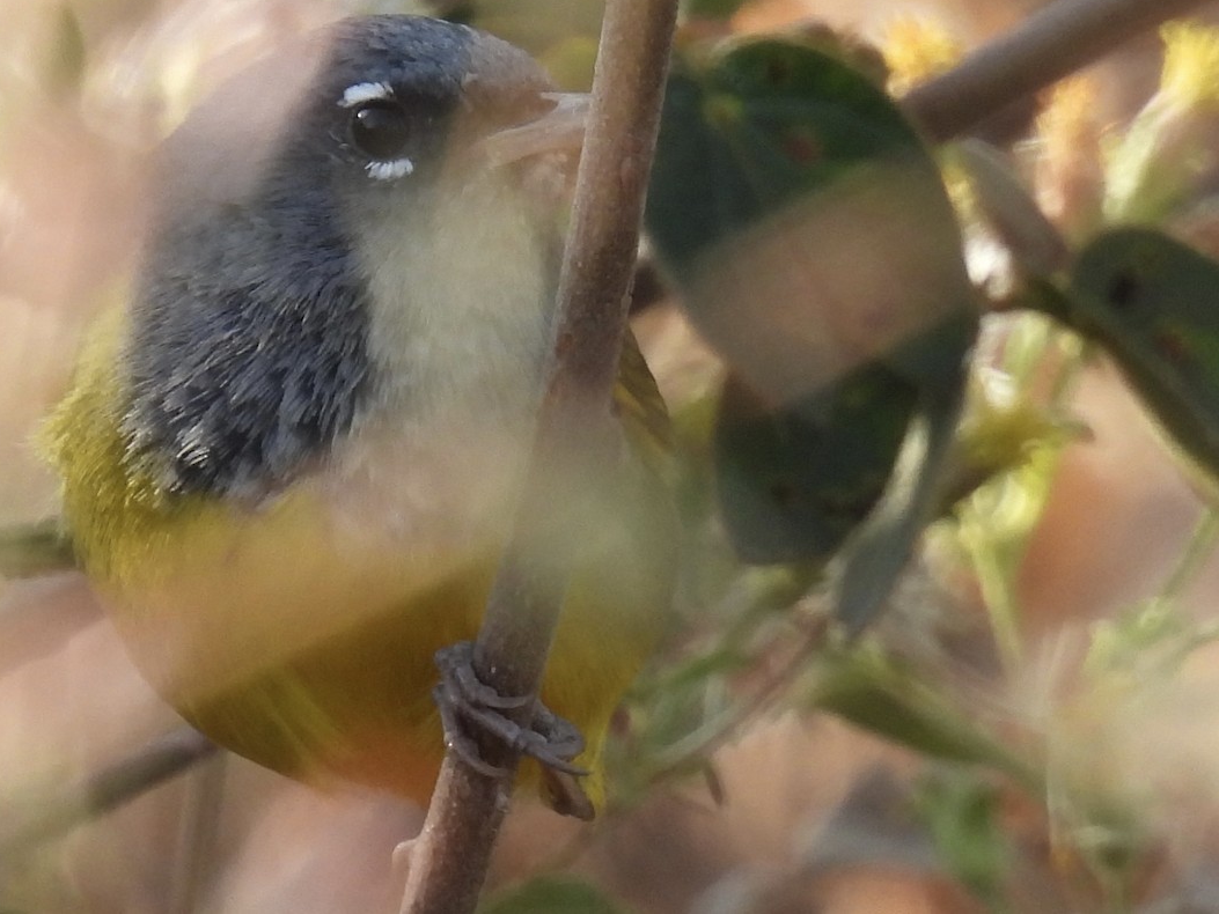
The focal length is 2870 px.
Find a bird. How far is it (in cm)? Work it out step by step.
Position in the image: (352, 414)
Endpoints: (342, 20), (358, 781)
Apparent size = sqrt((358 - 342)^2 + (781 - 20)^2) = 761 px
True size: about 6.7 cm
Distance from the camera = focal length * true size / apparent size = 2870 * 6.7 / 761 = 25.3 cm
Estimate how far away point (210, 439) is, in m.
0.25
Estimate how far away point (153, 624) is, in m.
0.25
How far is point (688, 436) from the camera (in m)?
0.28
